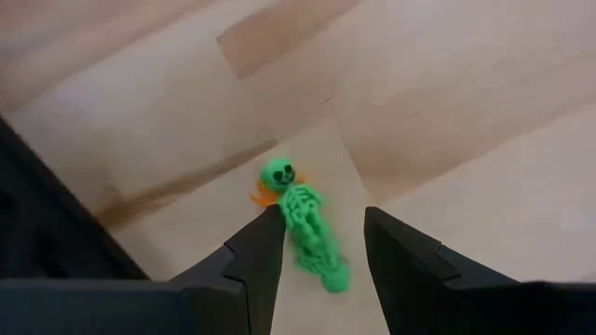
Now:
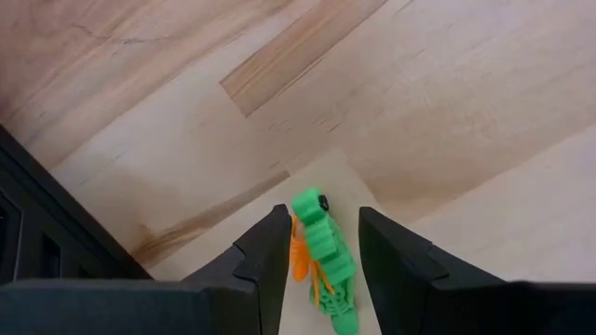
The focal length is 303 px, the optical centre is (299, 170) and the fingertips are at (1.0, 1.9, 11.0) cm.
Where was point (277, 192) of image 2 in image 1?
[264, 160]
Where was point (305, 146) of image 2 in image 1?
[297, 115]
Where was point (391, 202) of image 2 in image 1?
[374, 179]
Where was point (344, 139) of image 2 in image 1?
[337, 111]
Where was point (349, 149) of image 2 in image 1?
[341, 122]
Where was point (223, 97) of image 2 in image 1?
[218, 55]
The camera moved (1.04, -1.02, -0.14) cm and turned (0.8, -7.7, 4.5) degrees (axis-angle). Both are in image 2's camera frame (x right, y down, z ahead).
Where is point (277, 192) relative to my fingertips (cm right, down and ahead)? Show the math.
In image 1: (264, 160)
Lens distortion: small
Without the rotation = (264, 160) rotated by (-0.8, 7.7, -4.5) degrees = (304, 165)
Disparity in x = 304 - 277 = 27 px
Pixels from centre = 304 - 299 = 5 px
Depth = (focal length · move right - pixels from centre · move ahead) / disparity = (303 · 1.04 - 5 · (-0.14)) / 27 = (315.12 - (-0.7)) / 27 = 315.82 / 27 = 11.7 cm
Right of the camera = (x - centre x) · depth / focal length = (277 - 299) · 11.7 / 303 = -0.8 cm
Down from the camera = (y - centre y) · depth / focal length = (192 - 170) · 11.7 / 303 = 0.8 cm
From the fingertips = (right, down, depth) - fingertips = (-0.8, 0.8, 11.7) - (1.0, 1.9, 11.0) = (-1.8, -1.1, 0.7) cm
If I closed now, would that point be between the fingertips? maybe
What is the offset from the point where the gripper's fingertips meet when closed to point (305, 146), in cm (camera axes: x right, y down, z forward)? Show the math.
In image 1: (297, 115)
Lens distortion: small
Without the rotation = (297, 115) rotated by (-0.8, 7.7, -4.5) degrees = (334, 118)
Disparity in x = 334 - 305 = 29 px
Pixels from centre = 334 - 299 = 35 px
Depth = (focal length · move right - pixels from centre · move ahead) / disparity = (303 · 1.04 - 35 · (-0.14)) / 29 = (315.12 - (-4.9)) / 29 = 320.02 / 29 = 11.0 cm
Right of the camera = (x - centre x) · depth / focal length = (305 - 299) · 11.0 / 303 = 0.2 cm
Down from the camera = (y - centre y) · depth / focal length = (146 - 170) · 11.0 / 303 = -0.9 cm
From the fingertips = (right, down, depth) - fingertips = (0.2, -0.9, 11.0) - (1.0, 1.9, 11.0) = (-0.8, -2.8, 0.0) cm
If I closed now, would that point be between the fingertips? no
